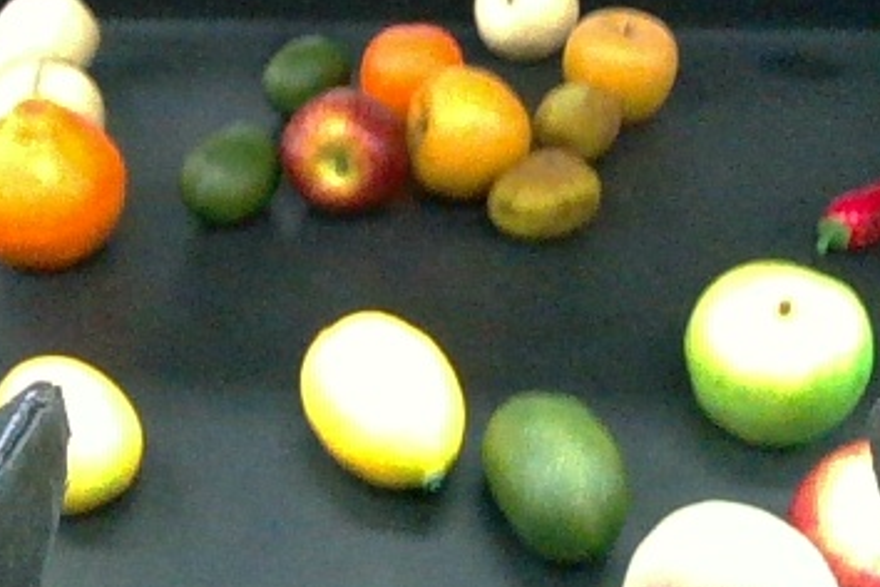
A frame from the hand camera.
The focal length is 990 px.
Q1. If the dark green avocado-shaped fruit at (555, 471) and the smooth bright yellow lemon traded places, would the dark green avocado-shaped fruit at (555, 471) then be on the left or right of the smooth bright yellow lemon in the photo?
A: right
B: left
A1. B: left

Q2. If the gripper were lined up over the smooth bright yellow lemon but meant to reach the dark green avocado-shaped fruit at (555, 471), which way should it shift in the image, left or right?
A: left
B: right
A2. B: right

